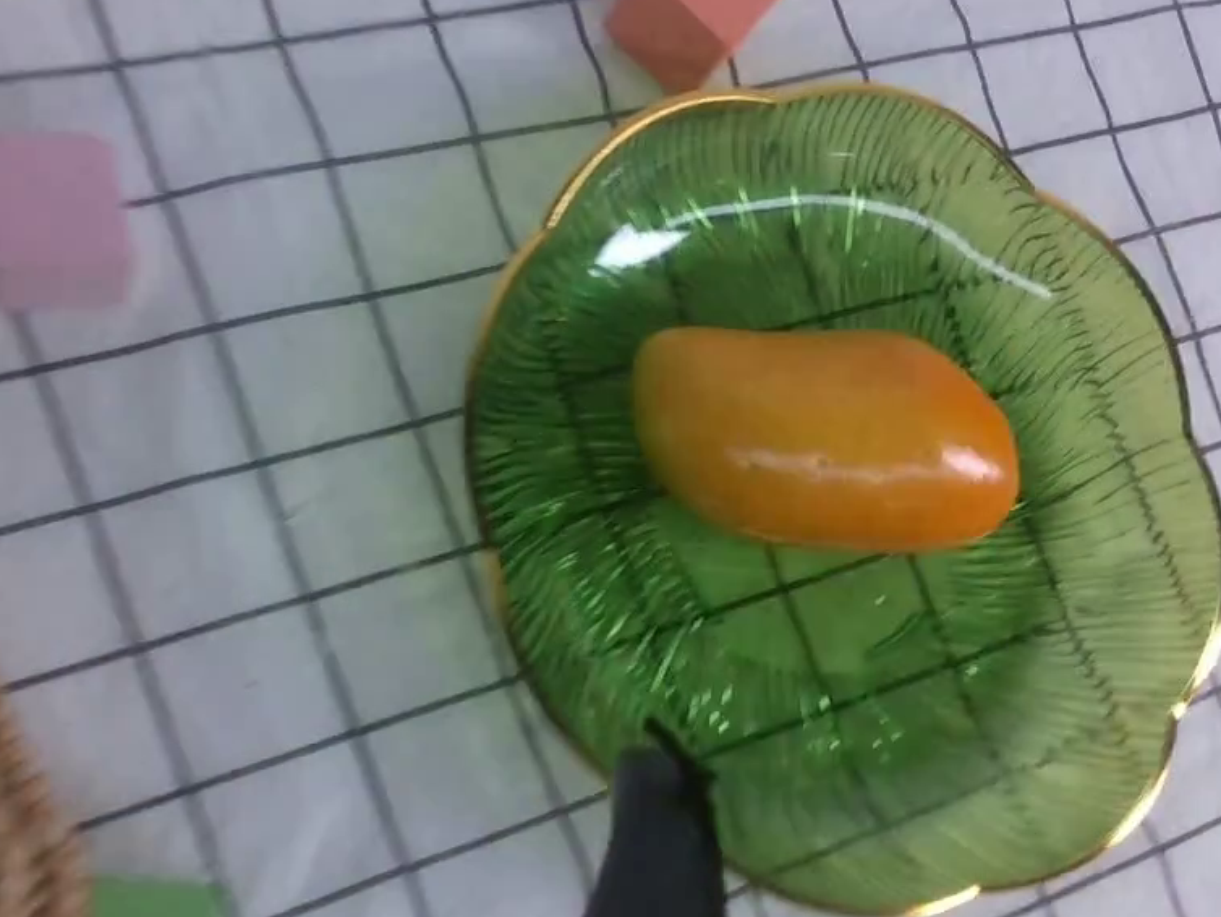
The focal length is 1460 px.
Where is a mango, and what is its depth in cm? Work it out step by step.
Location: (823, 438)
Edges: (639, 437), (1016, 444)
Span in the image = sqrt((1016 - 639)**2 + (444 - 437)**2) = 377 px
Real span ~ 10.6 cm
Depth = focal length * real span / span in the image = 1460 * 10.6 / 377 = 41.1 cm
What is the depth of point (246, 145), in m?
0.412
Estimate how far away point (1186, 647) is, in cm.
44.5
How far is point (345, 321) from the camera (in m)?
0.416
